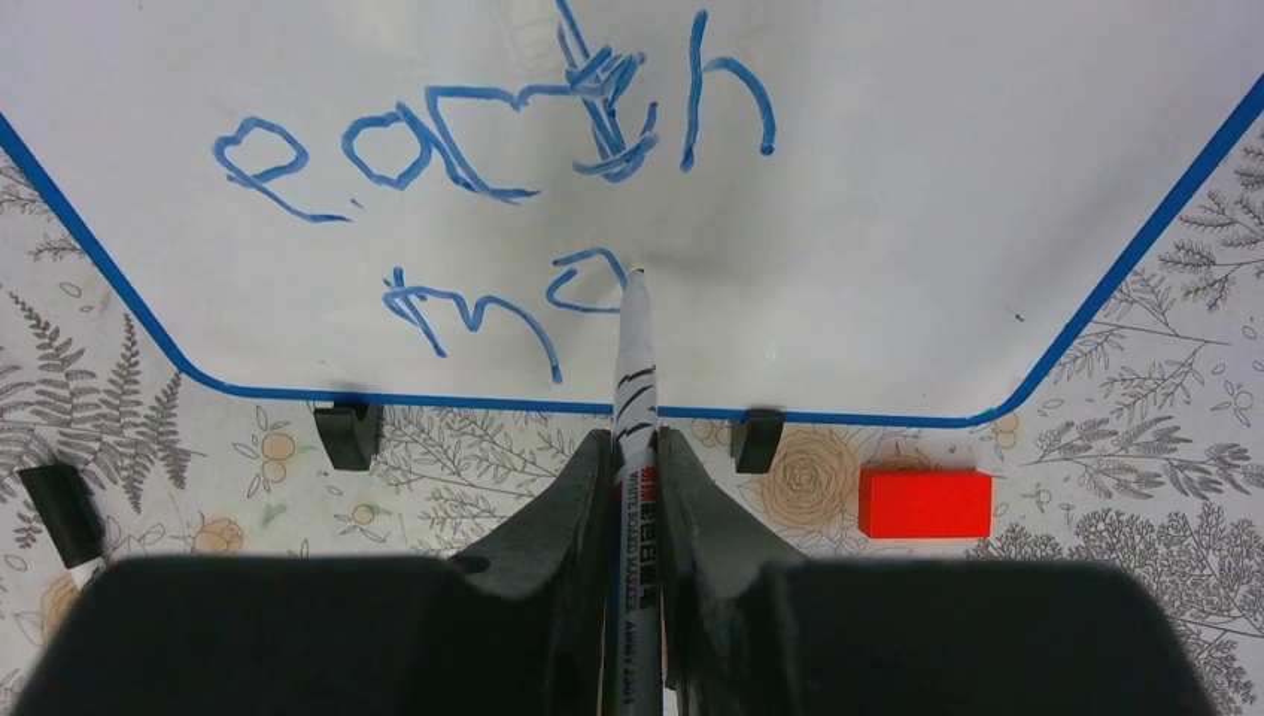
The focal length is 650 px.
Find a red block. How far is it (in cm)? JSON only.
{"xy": [918, 506], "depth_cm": 25.6}
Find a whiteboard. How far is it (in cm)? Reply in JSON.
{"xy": [365, 185], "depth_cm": 16.7}
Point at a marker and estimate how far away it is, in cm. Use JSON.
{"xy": [54, 485], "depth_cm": 24.2}
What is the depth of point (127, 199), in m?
0.169
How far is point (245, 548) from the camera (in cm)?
25.6
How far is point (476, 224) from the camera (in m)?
0.177
